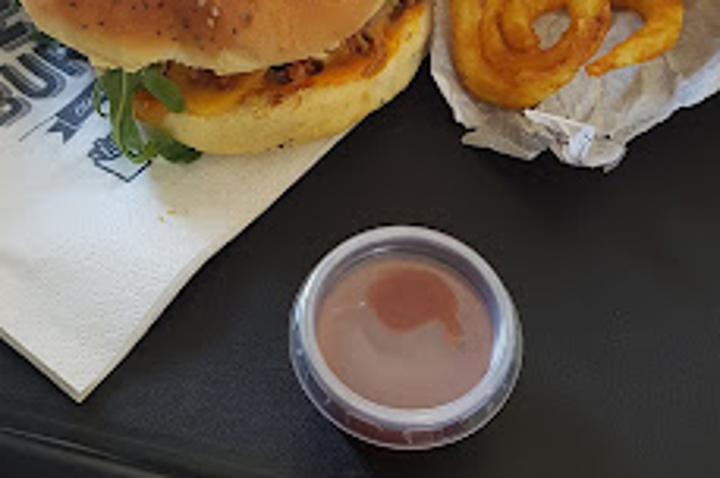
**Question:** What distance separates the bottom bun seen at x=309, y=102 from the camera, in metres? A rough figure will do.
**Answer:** 0.58 metres or so.

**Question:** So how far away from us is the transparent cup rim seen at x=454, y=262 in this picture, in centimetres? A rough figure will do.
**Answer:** Around 52 centimetres.

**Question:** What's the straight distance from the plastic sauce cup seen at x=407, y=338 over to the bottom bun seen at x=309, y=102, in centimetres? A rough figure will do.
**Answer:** Close to 9 centimetres.

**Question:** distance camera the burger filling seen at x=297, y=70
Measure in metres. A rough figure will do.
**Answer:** Somewhere near 0.58 metres.

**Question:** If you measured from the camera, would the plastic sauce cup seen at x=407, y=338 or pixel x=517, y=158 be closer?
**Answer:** The plastic sauce cup seen at x=407, y=338.

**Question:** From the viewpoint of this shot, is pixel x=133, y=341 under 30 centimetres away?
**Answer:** no

